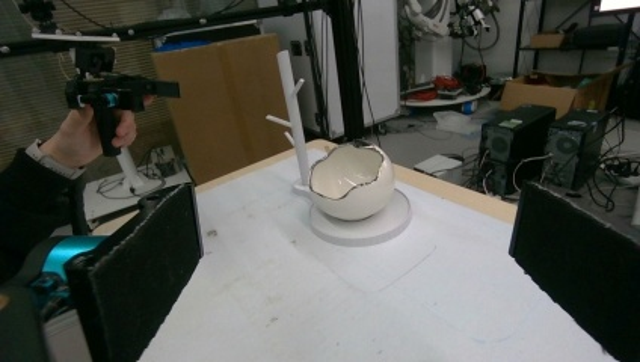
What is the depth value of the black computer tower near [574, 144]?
1448 mm
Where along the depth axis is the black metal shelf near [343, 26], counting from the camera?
1452 mm
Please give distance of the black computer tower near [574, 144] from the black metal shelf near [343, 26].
1153 mm
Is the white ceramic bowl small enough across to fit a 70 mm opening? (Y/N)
N
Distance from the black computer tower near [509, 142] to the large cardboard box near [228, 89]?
1559 mm
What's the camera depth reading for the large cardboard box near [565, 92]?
2069 mm
